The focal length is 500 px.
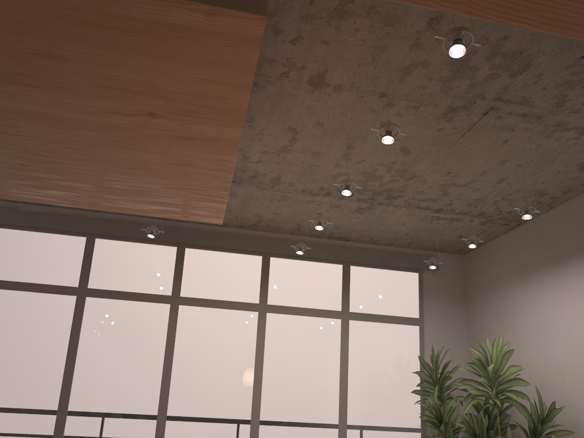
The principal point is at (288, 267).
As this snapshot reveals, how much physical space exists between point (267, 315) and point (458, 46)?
4.15 meters

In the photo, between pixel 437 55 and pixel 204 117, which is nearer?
pixel 204 117

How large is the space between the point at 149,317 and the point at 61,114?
3.57 m

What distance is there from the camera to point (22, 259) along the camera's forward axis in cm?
558

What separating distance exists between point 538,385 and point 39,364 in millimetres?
5148

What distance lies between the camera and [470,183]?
4.62 metres

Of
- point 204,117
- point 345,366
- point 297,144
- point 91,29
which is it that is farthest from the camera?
point 345,366

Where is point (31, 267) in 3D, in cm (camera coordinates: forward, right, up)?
(557, -285, 0)

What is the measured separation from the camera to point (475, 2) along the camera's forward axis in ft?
6.01

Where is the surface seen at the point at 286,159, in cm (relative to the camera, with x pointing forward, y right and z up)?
(437, -2, 94)

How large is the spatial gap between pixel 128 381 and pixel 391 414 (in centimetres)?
304

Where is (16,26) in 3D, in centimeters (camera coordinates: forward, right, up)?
(183, -99, 88)

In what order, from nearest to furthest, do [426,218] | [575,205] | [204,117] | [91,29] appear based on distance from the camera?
[91,29]
[204,117]
[575,205]
[426,218]

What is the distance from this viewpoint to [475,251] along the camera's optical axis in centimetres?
643

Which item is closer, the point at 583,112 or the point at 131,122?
the point at 131,122

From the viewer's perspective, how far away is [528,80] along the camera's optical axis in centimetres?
317

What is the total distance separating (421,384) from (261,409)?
6.15 feet

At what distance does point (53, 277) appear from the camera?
559cm

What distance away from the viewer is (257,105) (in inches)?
141

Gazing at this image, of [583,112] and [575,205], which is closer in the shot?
[583,112]

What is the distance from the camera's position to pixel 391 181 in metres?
4.66

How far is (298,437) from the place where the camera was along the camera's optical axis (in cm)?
568

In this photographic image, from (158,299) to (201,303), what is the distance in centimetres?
48
